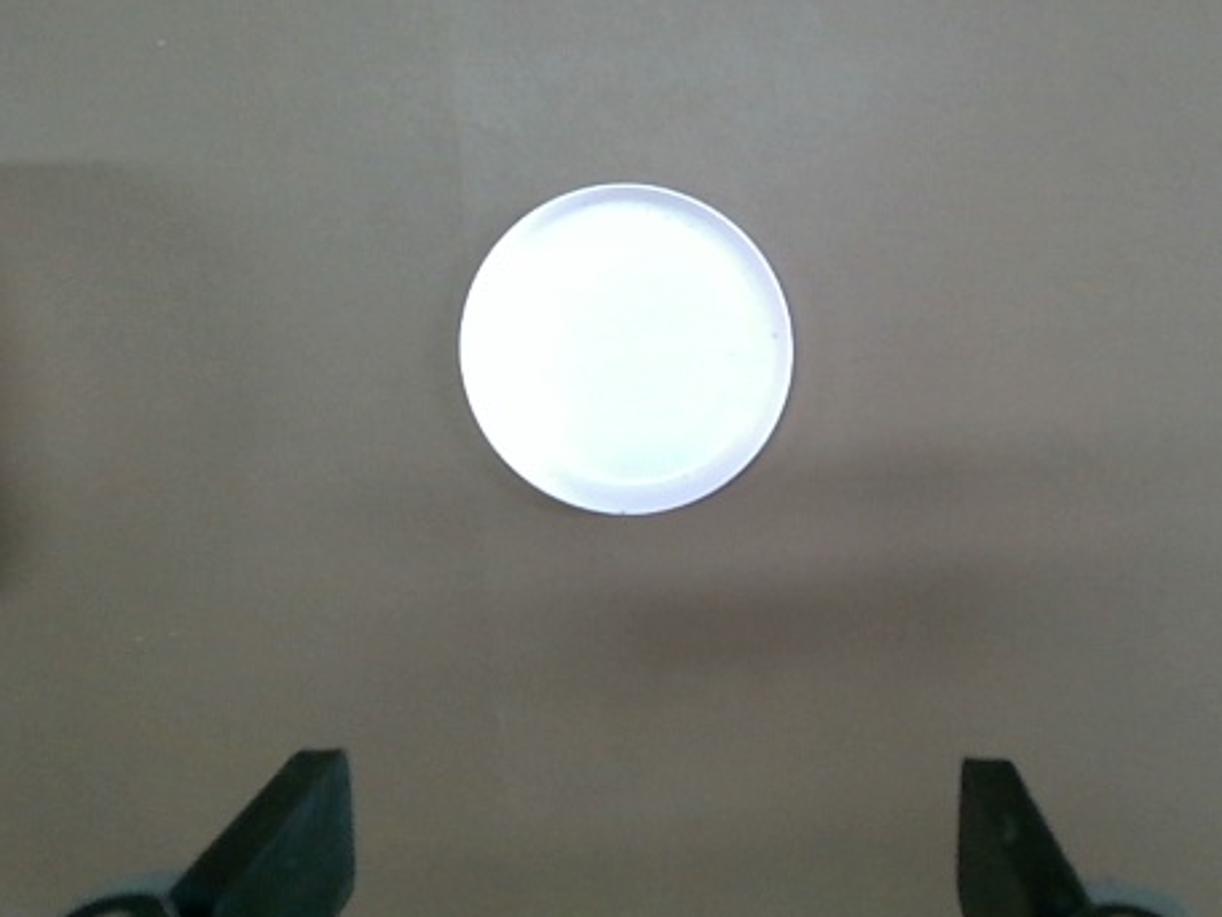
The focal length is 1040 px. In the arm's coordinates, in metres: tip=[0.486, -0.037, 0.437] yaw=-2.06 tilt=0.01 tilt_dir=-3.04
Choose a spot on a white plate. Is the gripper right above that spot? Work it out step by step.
White plate: at (628, 325)
Spot straight below the gripper: (702, 412)
Offset right in the picture: about -0.042 m
Offset up in the picture: about 0.051 m
Picture right, in the arm's axes = (cos(yaw), sin(yaw)) = (cos(-2.06), sin(-2.06)) = (-0.470, -0.883)
Picture up, in the arm's axes = (-sin(yaw), cos(yaw)) = (0.883, -0.470)
Move = offset right * picture right + offset up * picture up = -0.042 * (-0.470, -0.883) + 0.051 * (0.883, -0.470) = (0.065, 0.013) m
Goal = tip + move = (0.486, -0.037) + (0.065, 0.013) = (0.551, -0.024) m
Length of the move = sqrt(0.065^2 + 0.013^2) = 0.066 m
Lined up (within 0.02 m)? 0.066 >= 0.02, so no
